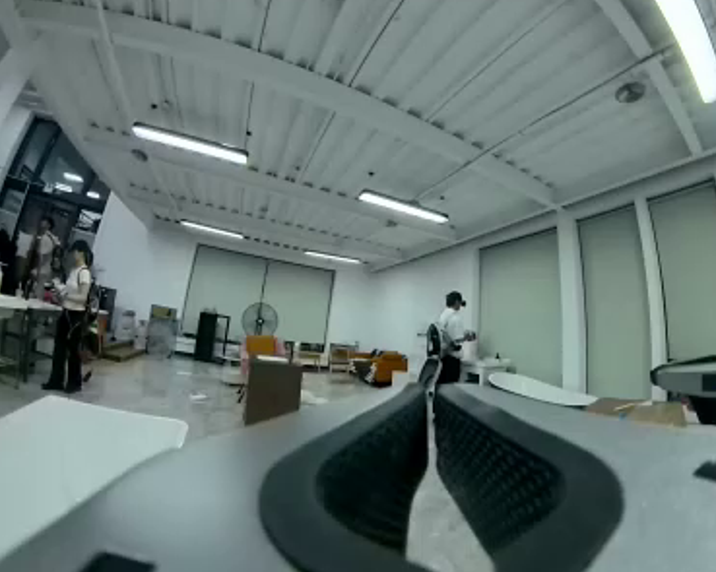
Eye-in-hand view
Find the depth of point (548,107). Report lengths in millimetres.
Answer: Roughly 1737 mm
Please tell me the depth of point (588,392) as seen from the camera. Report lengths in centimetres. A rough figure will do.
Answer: Roughly 257 cm
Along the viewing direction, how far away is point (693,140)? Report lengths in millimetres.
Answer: Roughly 1215 mm
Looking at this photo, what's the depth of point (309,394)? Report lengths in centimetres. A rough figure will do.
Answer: Roughly 359 cm
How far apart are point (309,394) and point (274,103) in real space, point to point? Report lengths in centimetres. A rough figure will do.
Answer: Roughly 315 cm
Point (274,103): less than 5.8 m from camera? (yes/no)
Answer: Yes
